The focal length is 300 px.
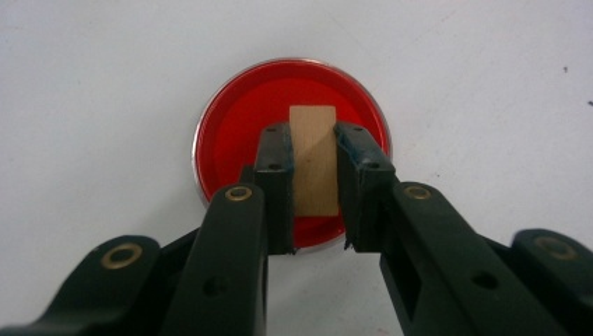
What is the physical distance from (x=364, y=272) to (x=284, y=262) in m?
0.034

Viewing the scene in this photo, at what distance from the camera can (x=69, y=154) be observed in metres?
0.137

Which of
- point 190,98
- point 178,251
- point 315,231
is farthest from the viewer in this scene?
point 190,98

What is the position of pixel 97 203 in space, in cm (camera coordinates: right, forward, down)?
(-8.8, 13.3, 1.6)

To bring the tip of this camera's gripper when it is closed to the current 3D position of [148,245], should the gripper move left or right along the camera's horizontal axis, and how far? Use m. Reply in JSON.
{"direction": "left", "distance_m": 0.035}

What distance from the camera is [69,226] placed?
0.434ft

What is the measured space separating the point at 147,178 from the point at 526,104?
173mm

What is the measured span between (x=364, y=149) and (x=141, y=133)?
0.103 m

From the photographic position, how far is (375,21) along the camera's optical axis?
0.469 feet

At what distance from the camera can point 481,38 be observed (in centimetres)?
14.1

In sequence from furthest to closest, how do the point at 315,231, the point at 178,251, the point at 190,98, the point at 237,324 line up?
the point at 190,98 → the point at 315,231 → the point at 178,251 → the point at 237,324

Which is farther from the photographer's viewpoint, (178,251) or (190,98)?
(190,98)

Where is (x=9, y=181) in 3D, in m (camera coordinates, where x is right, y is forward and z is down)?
(-0.130, 0.136, 0.006)

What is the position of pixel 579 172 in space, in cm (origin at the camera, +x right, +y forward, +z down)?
(12.3, 13.1, 0.2)

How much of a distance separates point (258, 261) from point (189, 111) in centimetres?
10.2

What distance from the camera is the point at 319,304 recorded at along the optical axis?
12.5cm

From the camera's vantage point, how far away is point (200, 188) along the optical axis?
0.119 meters

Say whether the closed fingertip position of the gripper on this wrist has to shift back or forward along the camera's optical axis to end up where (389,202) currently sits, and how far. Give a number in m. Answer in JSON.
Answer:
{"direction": "back", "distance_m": 0.029}

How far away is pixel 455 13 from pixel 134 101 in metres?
0.156

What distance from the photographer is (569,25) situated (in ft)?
0.460

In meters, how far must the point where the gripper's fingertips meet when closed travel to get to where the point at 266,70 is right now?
0.044

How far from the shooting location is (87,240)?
0.431ft

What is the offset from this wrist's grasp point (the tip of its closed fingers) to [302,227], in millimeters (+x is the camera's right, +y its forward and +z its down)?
(-2, 8, 27)

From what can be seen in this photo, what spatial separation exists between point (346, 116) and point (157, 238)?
3.76 inches

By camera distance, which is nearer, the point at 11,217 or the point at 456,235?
the point at 456,235

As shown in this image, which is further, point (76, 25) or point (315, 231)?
point (76, 25)

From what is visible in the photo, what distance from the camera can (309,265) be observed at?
0.127 m
